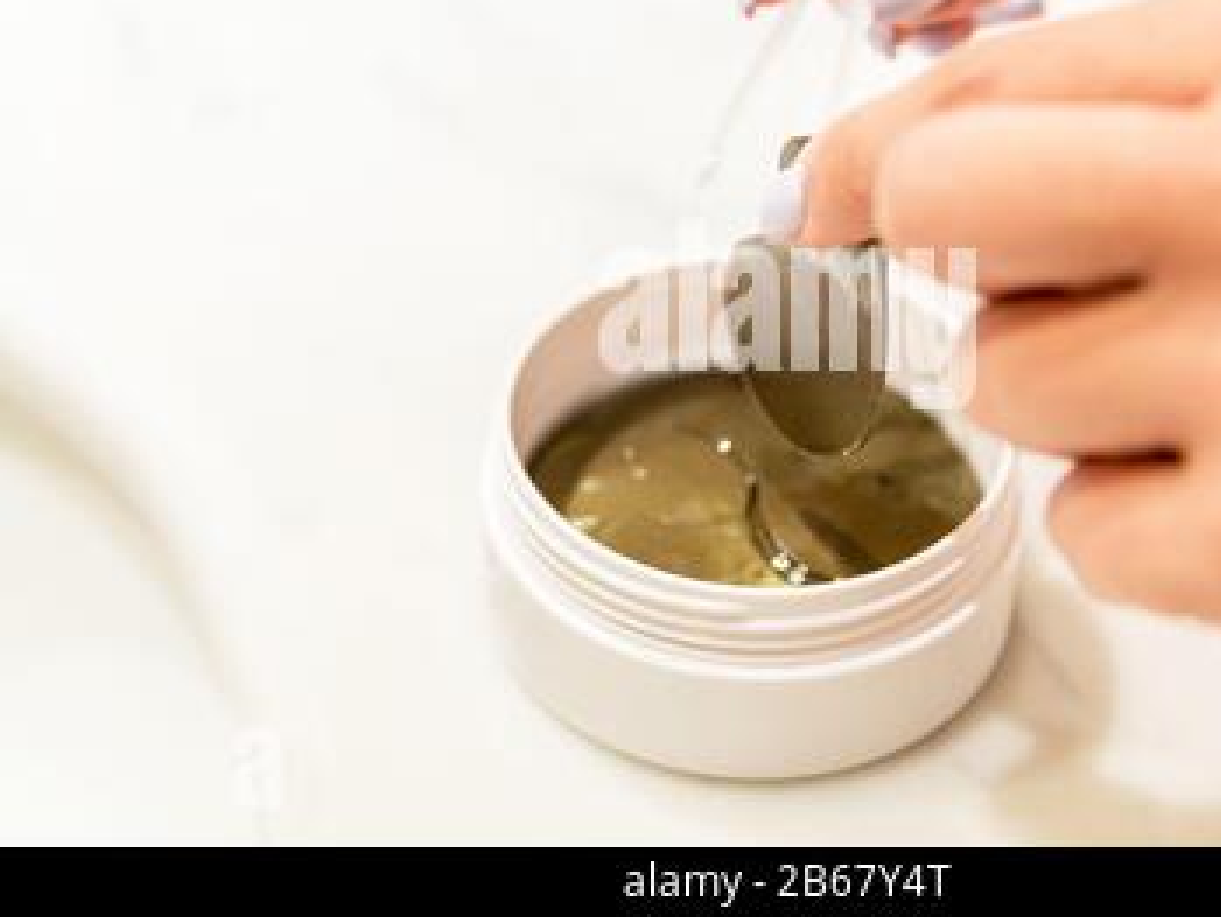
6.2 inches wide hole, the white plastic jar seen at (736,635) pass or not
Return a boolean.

true

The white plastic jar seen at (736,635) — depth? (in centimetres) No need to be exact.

Looks like 40 centimetres.

